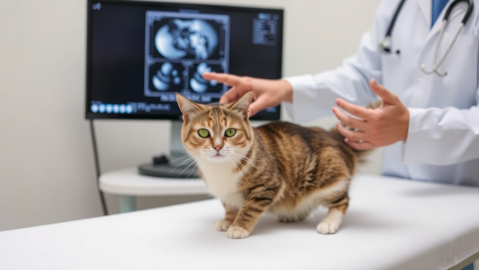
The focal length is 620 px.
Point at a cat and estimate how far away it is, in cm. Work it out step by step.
Pixel: (268, 167)
Endpoints: (182, 133), (348, 198)
Size in the image = √((348 − 182)² + (198 − 133)²) = 178 px
True size ≈ 29.0 cm
Distance from the camera = focal length × true size ÷ size in the image = 620 × 29.0 ÷ 178 = 101.0 cm
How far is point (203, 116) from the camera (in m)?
0.973
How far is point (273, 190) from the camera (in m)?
0.994
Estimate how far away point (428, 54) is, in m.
1.295
